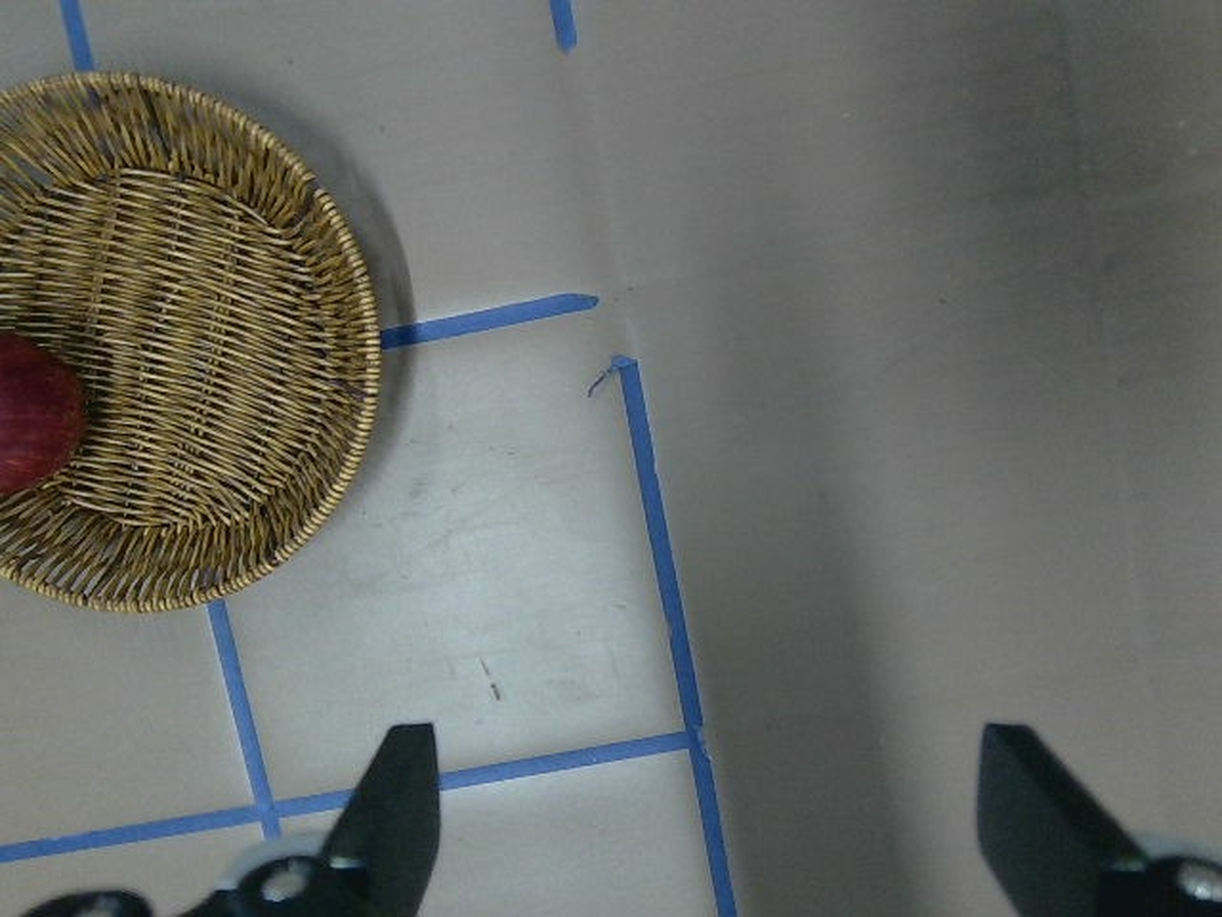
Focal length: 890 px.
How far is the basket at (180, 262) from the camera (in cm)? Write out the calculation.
True size ≈ 23.9 cm
Opposite edges: (189, 90), (189, 604)
Size in the image = 604 - 90 = 514 px
Distance from the camera = focal length * true size / size in the image = 890 * 23.9 / 514 = 41.4 cm
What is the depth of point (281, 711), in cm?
48.2
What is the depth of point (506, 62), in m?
0.430
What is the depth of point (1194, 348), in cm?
44.5
